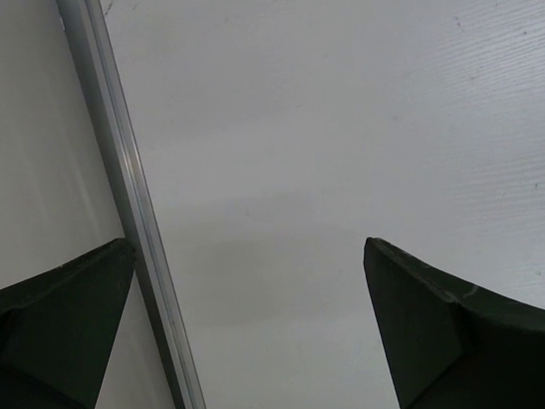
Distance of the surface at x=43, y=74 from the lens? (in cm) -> That's 41.7 centimetres.
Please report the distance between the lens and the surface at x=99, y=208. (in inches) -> That's 17.8 inches.
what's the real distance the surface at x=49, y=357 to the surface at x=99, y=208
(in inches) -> I get 15.5 inches.
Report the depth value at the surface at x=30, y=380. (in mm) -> Close to 83 millimetres.
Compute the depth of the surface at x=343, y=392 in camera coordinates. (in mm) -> The depth is 369 millimetres.
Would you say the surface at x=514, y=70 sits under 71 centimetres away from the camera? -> yes
